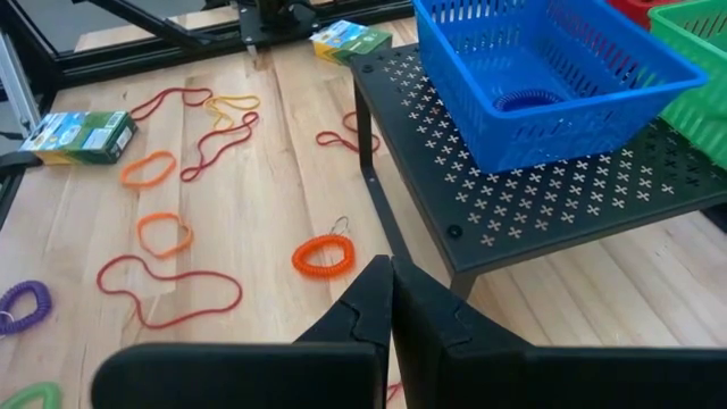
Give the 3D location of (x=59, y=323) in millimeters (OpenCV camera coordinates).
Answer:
(-271, 105, 328)

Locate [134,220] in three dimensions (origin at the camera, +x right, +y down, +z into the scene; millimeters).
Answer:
(-244, 16, 394)

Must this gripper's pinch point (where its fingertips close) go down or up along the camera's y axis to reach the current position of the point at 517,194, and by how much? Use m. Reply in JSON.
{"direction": "up", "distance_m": 0.025}

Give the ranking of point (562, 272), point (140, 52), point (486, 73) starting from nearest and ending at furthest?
point (486, 73), point (562, 272), point (140, 52)

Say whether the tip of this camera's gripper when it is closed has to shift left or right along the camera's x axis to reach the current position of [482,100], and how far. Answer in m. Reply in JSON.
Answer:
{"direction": "right", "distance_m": 0.047}

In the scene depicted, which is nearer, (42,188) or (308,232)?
(308,232)

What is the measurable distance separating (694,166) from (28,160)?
2.150 ft

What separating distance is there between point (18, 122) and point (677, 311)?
2.554ft

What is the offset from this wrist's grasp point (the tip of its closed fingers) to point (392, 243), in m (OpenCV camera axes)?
(0.020, 0.017, 0.248)

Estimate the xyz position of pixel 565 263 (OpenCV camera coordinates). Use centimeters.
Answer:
(18.6, 5.1, 33.3)

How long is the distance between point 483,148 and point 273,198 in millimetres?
261

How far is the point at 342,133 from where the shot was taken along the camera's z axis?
0.46 meters

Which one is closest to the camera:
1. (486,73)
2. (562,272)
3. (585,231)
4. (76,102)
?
(585,231)

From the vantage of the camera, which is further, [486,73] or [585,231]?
[486,73]

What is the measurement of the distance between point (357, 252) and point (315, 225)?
0.180 feet

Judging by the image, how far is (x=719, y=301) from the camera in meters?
0.30

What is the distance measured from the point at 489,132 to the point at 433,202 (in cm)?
5.1

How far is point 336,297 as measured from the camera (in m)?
0.33

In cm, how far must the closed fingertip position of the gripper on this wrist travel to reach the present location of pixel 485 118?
10.6

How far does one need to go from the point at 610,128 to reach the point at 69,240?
19.16 inches

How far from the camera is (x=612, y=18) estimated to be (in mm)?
220

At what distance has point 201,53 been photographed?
23.06 inches

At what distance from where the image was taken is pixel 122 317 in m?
0.33

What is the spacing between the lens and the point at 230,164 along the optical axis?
0.44 meters

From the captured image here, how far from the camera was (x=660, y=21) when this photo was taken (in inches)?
8.41

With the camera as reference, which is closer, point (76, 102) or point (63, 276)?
point (63, 276)

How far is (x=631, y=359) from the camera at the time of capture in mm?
34
